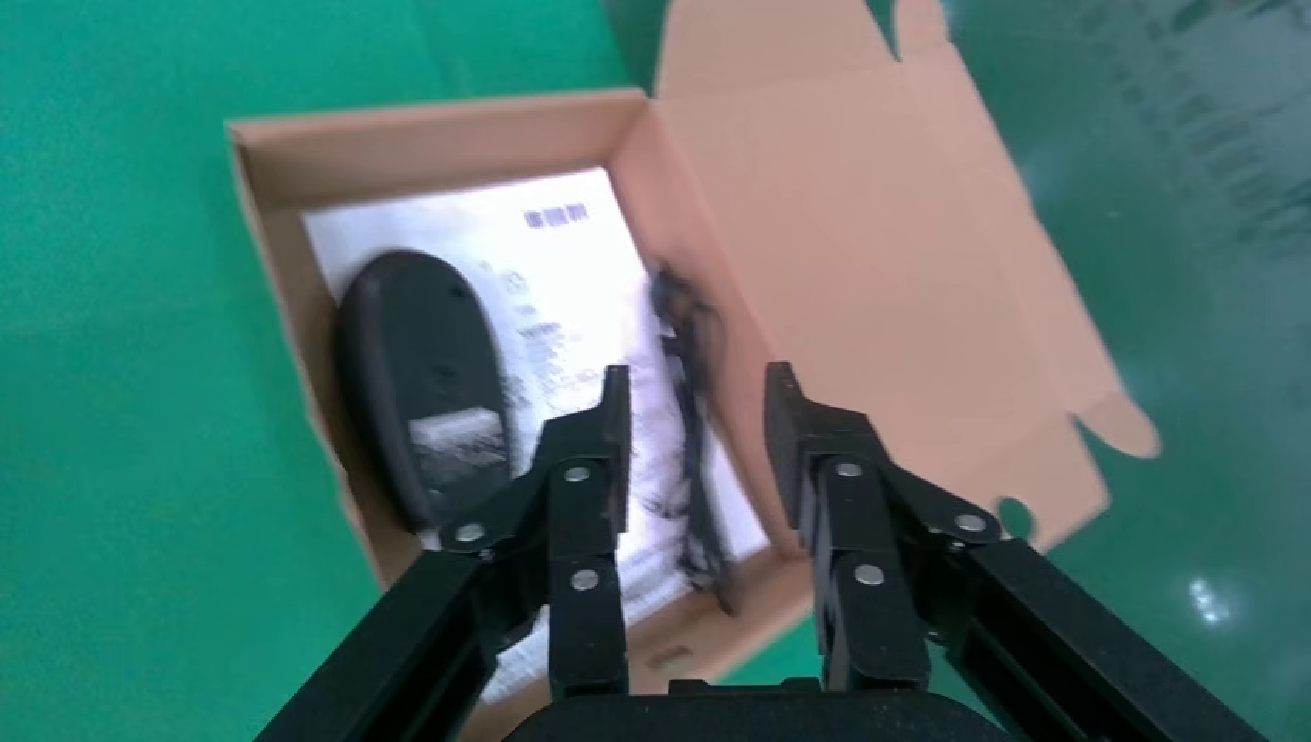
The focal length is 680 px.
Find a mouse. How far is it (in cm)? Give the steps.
Position in the image: (424, 379)
Edges: (352, 421), (502, 367)
Apparent size = √((502 - 352)² + (421 - 367)²) = 159 px
Actual size ≈ 6.0 cm
Depth = focal length × actual size / apparent size = 680 × 6.0 / 159 = 25.7 cm
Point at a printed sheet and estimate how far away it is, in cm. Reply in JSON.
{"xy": [543, 279], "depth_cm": 32.3}
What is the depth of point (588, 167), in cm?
35.0
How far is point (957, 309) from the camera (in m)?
0.353
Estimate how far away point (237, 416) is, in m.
0.248
